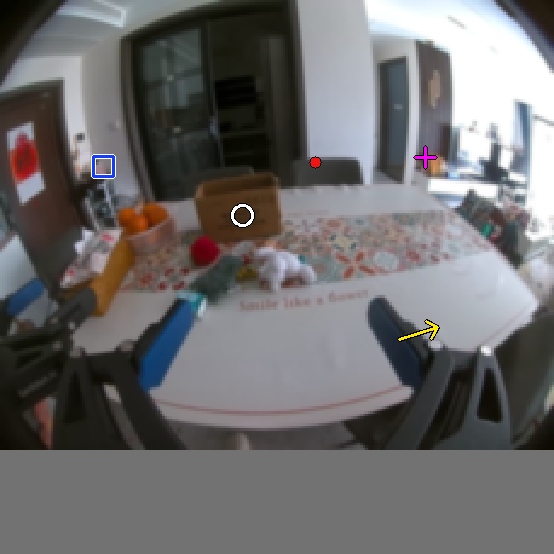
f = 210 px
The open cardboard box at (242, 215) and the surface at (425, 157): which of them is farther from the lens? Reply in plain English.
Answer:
From the camera's viewpoint, the farther of the open cardboard box at (242, 215) and the surface at (425, 157) is the surface at (425, 157).
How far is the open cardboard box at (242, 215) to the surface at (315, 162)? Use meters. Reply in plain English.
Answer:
The distance of the open cardboard box at (242, 215) from the surface at (315, 162) is about 0.58 metres.
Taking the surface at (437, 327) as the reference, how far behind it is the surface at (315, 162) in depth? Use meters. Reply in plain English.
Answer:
From the viewpoint, the surface at (315, 162) is farther than the surface at (437, 327) by approximately 0.67 metres.
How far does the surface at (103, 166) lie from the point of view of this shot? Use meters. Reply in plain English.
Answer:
The surface at (103, 166) is at a depth of 1.51 metres.
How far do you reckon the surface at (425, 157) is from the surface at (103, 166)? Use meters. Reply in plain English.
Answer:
Taking depth into account, the surface at (425, 157) and the surface at (103, 166) are 3.98 metres apart.
